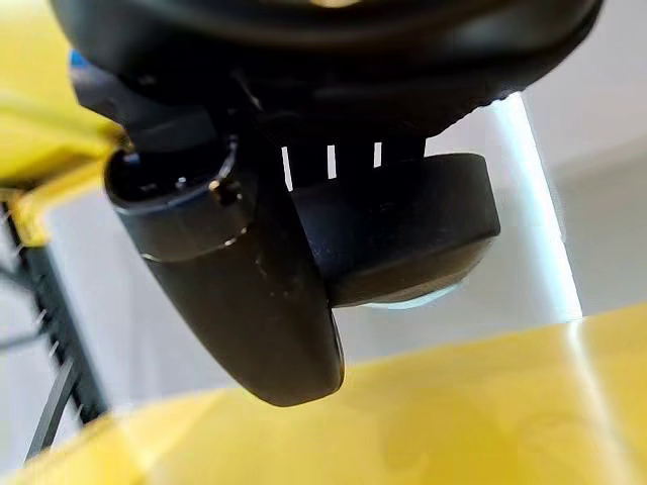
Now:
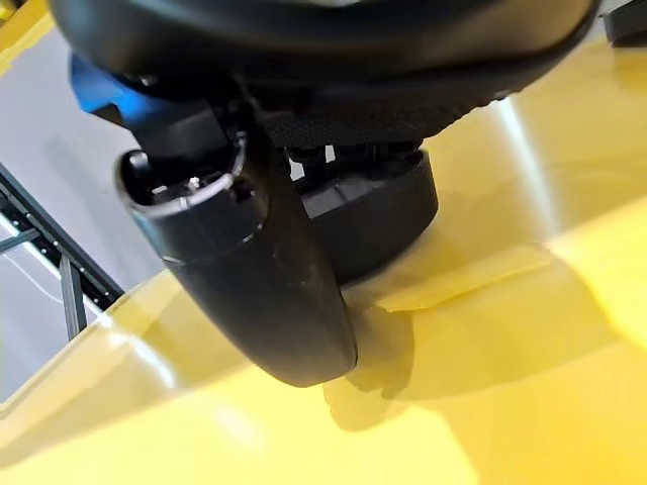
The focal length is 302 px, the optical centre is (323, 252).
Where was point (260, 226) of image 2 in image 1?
on the gripper
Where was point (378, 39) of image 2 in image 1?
on the gripper
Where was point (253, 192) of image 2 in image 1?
on the gripper
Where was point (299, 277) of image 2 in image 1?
on the gripper
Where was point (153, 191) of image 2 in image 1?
on the gripper
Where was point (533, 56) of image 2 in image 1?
on the gripper
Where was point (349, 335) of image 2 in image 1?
on the gripper
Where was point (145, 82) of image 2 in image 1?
on the gripper
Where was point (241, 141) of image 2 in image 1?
on the gripper
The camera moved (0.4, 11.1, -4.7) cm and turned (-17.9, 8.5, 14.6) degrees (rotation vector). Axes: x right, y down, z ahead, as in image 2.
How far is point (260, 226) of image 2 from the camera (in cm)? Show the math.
Match in image 1: it moves with the camera, so can't triangulate
Depth by eye ≈ 5.2 cm
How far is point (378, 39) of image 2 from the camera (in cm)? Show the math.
Match in image 1: it moves with the camera, so can't triangulate
Depth by eye ≈ 4.4 cm
